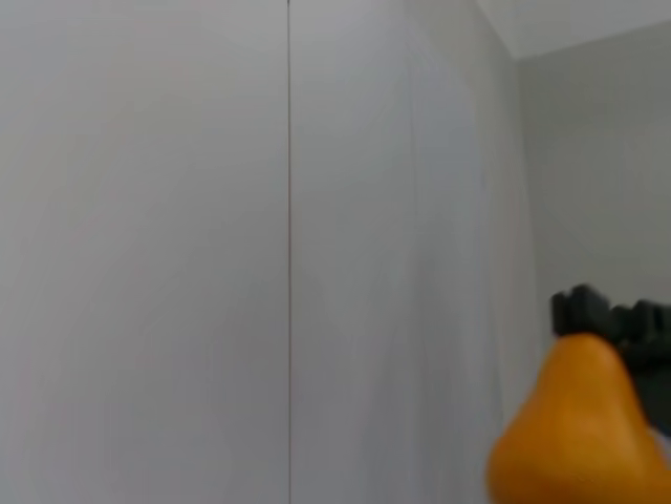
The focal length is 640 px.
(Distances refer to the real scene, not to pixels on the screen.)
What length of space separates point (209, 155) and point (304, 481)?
0.343 metres

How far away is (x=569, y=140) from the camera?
1704 mm

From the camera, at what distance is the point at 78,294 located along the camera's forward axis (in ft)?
1.498

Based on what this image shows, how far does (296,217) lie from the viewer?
0.716m

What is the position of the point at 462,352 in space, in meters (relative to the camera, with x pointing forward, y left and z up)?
(1.112, -0.234, -0.169)

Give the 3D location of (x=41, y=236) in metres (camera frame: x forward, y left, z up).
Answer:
(0.438, 0.195, 0.012)

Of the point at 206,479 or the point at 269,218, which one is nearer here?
the point at 206,479

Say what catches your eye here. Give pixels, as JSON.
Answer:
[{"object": "pear", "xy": [577, 431]}]

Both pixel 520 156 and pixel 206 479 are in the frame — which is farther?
pixel 520 156

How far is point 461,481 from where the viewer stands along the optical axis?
1.021 m

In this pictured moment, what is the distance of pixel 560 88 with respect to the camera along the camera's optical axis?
175.2 centimetres

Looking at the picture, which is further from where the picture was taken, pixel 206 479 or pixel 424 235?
pixel 424 235

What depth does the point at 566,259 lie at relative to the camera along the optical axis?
64.54 inches

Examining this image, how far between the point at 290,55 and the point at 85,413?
0.481 meters

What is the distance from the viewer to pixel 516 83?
179.9cm

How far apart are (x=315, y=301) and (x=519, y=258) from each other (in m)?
0.948

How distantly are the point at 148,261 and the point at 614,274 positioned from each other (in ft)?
4.431

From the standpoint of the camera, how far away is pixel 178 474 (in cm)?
51.5
